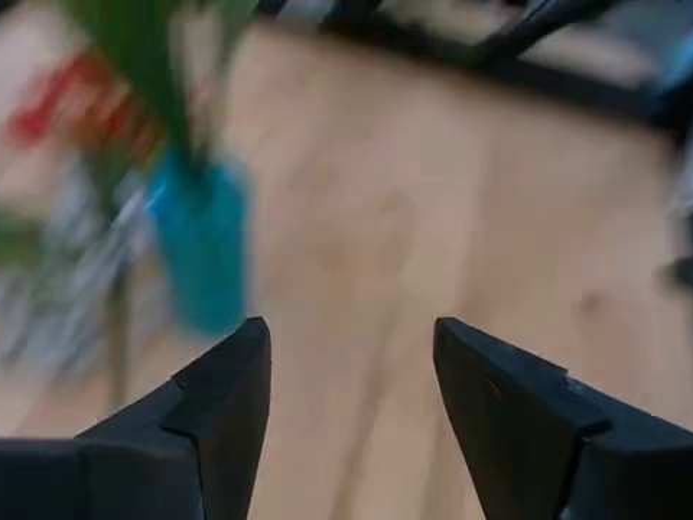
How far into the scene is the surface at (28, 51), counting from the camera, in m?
0.459 meters.
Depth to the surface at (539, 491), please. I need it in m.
0.068 meters.
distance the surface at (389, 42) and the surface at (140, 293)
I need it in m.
0.412 meters.
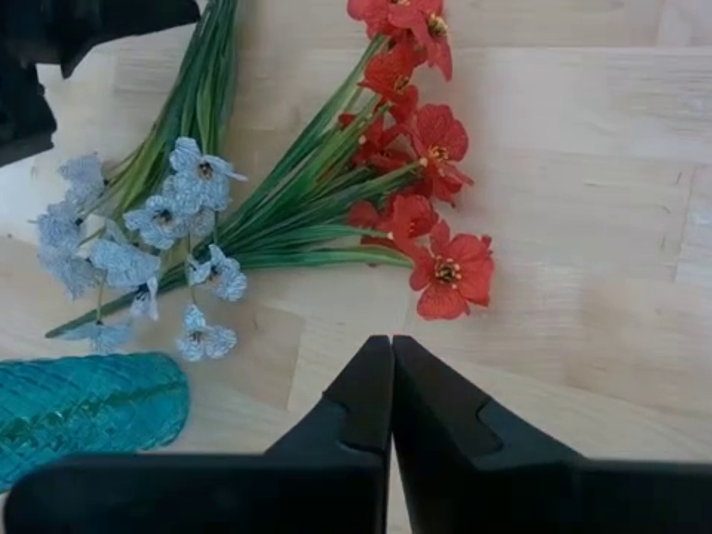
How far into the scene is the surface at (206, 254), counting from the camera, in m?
0.245 meters.
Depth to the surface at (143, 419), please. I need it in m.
0.238 meters.
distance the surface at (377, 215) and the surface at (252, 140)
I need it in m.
0.097 meters.
